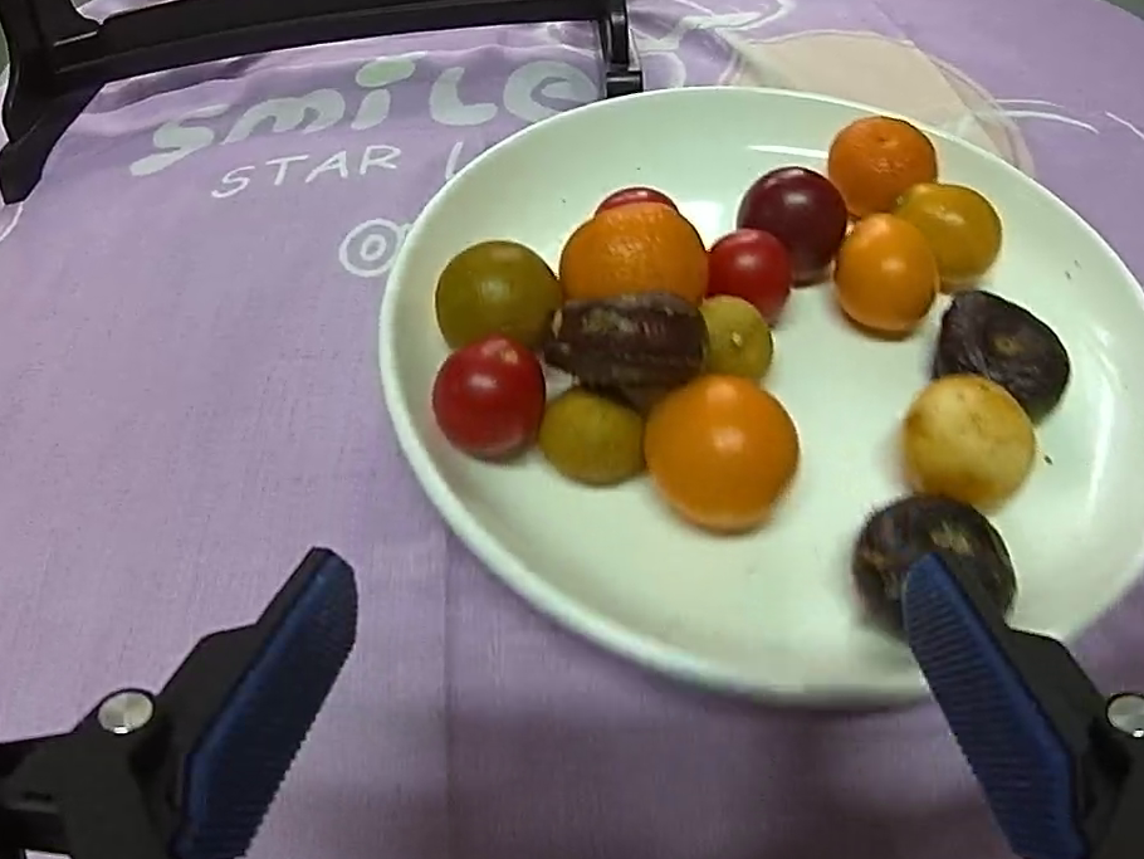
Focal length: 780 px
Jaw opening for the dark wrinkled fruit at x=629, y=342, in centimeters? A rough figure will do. Probably around 4 cm.
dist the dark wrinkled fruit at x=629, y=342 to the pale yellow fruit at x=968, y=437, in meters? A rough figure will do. About 0.09 m, straight-line.
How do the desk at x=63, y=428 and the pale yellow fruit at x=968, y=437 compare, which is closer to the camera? The pale yellow fruit, by the look of it.
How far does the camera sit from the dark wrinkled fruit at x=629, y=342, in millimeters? 187 mm, roughly.
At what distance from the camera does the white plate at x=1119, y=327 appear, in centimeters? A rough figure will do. It's roughly 23 cm from the lens.
